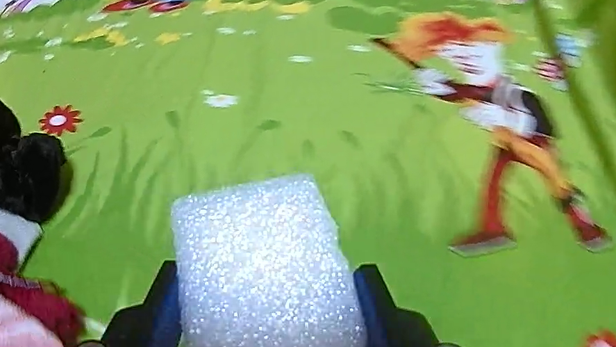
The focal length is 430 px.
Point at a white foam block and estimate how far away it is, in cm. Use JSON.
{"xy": [270, 312], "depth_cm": 9.7}
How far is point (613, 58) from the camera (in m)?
0.268
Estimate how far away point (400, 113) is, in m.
0.289
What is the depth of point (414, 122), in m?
0.283
